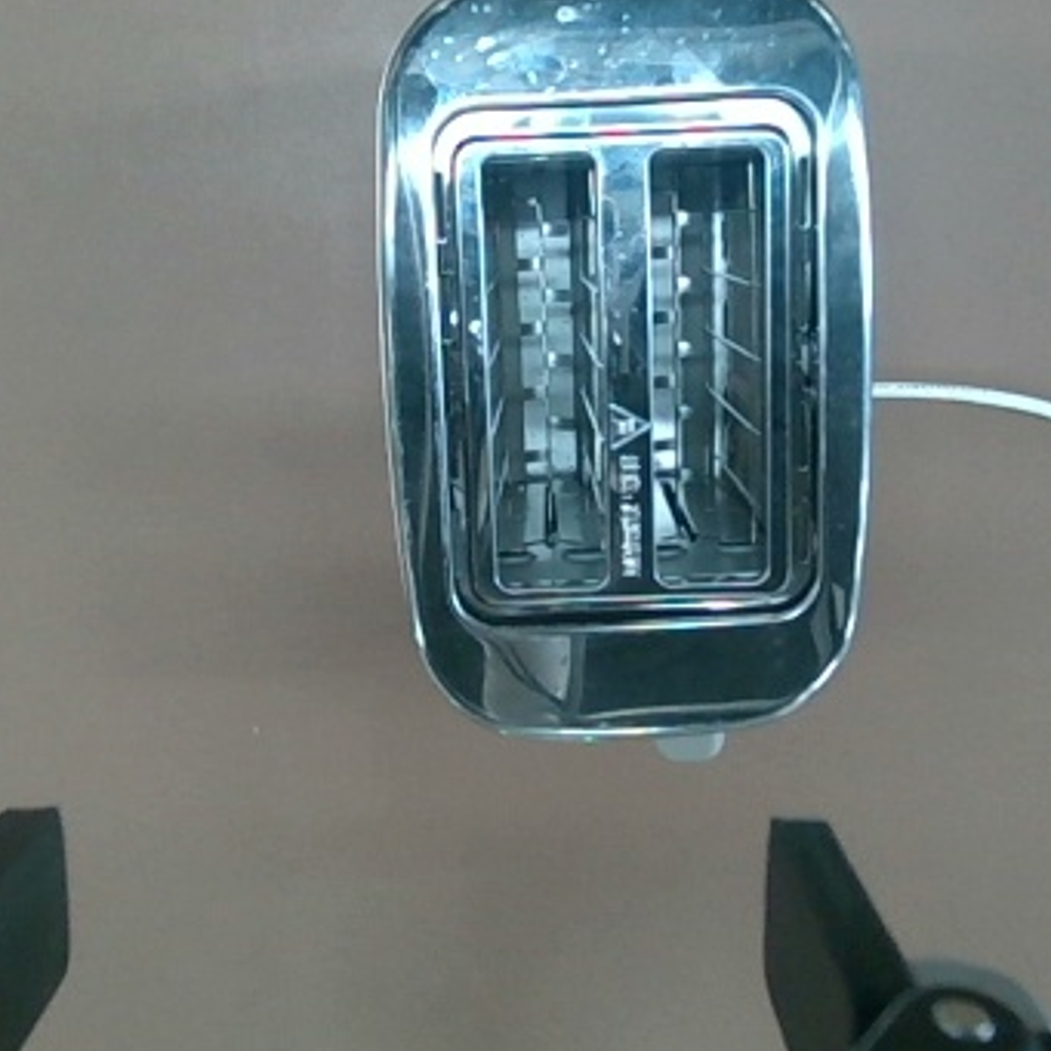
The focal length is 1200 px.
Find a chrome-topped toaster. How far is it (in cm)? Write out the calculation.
Pixel: (621, 392)
Edges: (382, 361), (869, 350)
Apparent span = sqrt((869 - 382)**2 + (361 - 350)**2) = 487 px
Real span ~ 15.5 cm
Depth = focal length * real span / apparent span = 1200 * 15.5 / 487 = 38.2 cm
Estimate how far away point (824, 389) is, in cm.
38.0
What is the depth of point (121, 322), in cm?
56.0
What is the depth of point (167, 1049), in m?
0.62
